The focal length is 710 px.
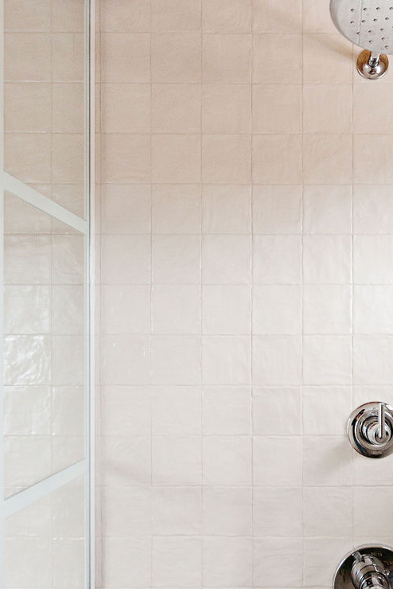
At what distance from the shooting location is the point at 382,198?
4.73 feet

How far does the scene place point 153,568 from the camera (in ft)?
4.68

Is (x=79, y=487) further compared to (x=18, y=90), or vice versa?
(x=79, y=487)

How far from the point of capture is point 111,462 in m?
1.46

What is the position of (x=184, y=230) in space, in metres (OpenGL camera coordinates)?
(-0.02, 0.13, -1.48)

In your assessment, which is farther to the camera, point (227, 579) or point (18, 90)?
point (227, 579)

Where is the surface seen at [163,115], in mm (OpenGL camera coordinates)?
(-62, 359, -1508)

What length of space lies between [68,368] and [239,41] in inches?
29.2

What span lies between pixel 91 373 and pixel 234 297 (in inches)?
12.9

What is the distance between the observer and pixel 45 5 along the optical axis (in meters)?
1.27

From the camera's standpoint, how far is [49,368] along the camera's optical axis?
123 centimetres

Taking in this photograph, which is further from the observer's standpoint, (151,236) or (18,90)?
(151,236)

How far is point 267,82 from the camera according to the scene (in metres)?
1.49

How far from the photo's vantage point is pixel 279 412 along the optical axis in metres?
1.43

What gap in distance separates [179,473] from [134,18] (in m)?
0.93

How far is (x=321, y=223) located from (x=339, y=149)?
0.15 metres

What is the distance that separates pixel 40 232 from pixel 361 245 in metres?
0.63

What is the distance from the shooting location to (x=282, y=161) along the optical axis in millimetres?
1471

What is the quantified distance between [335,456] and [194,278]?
0.46 metres

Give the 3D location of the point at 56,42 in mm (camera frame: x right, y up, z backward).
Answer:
(-234, 426, -1311)

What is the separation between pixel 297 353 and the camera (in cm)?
144
